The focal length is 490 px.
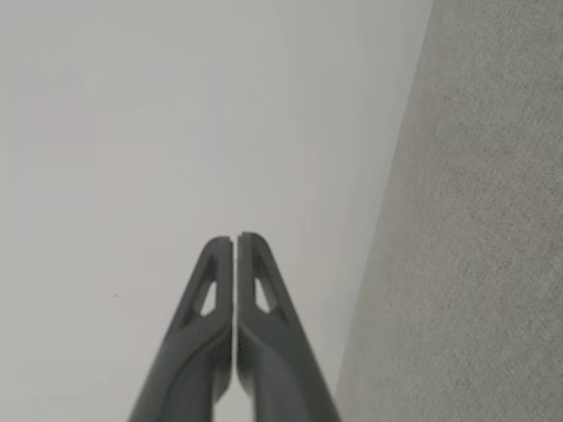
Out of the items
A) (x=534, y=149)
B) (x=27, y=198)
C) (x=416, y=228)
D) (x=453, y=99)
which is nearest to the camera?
(x=534, y=149)

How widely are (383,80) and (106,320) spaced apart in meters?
0.56

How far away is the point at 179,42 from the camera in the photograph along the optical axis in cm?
55.4

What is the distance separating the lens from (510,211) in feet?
0.83

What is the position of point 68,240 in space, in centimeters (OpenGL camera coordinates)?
(-30.9, -4.4, -69.6)

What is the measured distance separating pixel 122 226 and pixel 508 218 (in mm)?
549

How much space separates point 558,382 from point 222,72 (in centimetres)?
46.3

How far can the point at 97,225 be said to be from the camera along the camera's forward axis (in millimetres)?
686

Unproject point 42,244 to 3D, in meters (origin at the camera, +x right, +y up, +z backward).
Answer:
(-0.349, -0.050, -0.696)

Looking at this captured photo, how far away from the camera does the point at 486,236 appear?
27.4cm

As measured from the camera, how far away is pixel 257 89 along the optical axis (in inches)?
23.35

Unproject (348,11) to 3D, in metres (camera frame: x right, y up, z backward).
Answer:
(0.074, 0.224, -0.549)

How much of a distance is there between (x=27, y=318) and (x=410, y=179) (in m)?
0.66

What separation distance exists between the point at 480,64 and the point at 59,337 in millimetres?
760

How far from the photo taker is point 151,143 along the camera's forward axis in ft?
2.04

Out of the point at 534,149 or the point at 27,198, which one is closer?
the point at 534,149

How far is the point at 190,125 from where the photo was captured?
2.013ft

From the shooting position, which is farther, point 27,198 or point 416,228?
point 27,198

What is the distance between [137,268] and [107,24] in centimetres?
35.9

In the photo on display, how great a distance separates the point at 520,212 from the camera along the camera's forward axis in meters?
0.25

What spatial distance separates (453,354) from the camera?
312mm

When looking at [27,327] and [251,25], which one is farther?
[27,327]

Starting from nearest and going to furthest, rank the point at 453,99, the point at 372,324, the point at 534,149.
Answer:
the point at 534,149, the point at 453,99, the point at 372,324
